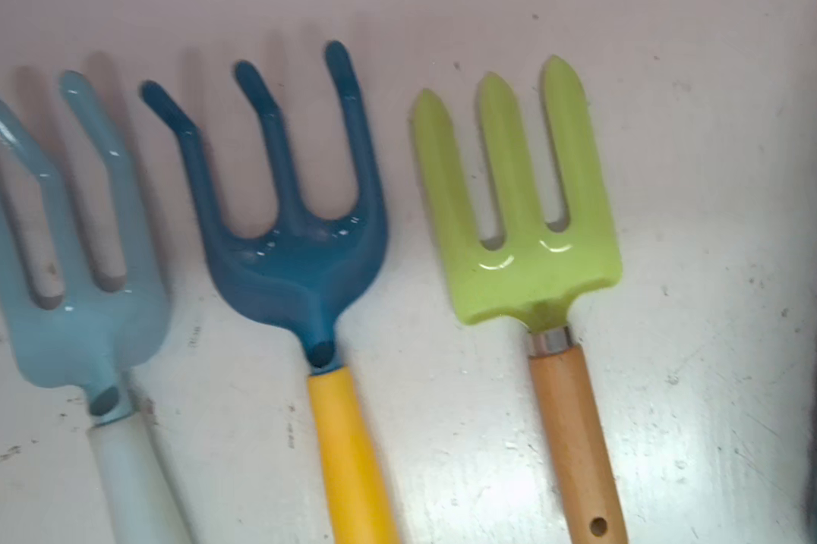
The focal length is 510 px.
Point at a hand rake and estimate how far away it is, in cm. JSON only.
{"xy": [80, 341], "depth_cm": 19.5}
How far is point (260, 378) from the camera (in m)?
0.209
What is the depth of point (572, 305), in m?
0.216
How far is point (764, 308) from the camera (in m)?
0.219
